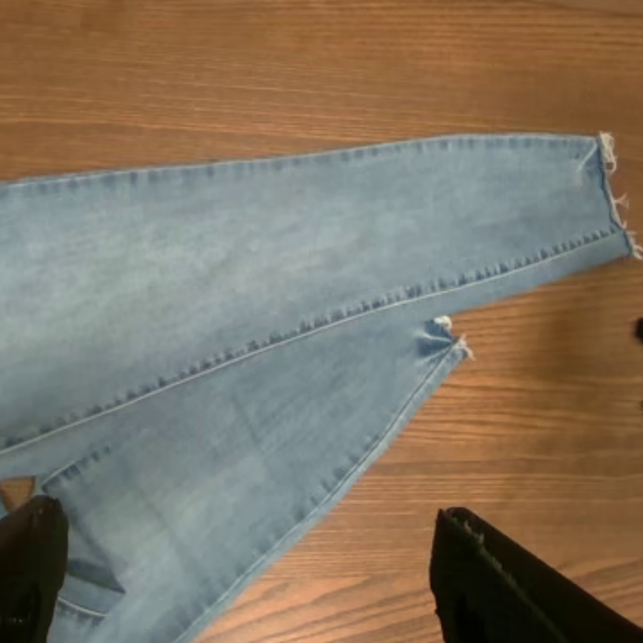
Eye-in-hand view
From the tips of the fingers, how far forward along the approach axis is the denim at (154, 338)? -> 34.5 cm.
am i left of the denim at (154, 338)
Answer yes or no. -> No.
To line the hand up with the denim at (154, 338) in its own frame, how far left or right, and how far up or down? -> Left 8.0 cm, down 14.6 cm.
